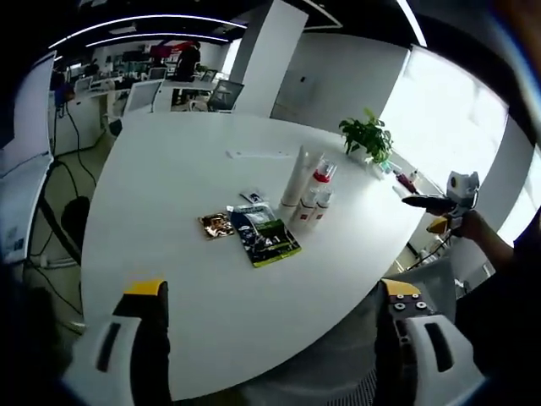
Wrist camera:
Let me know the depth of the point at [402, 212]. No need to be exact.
~76 cm

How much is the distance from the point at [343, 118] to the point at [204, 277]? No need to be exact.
~297 cm

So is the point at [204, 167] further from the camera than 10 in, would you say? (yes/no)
yes

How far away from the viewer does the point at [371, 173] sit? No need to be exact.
~103 cm

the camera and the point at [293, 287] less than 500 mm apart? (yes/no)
yes

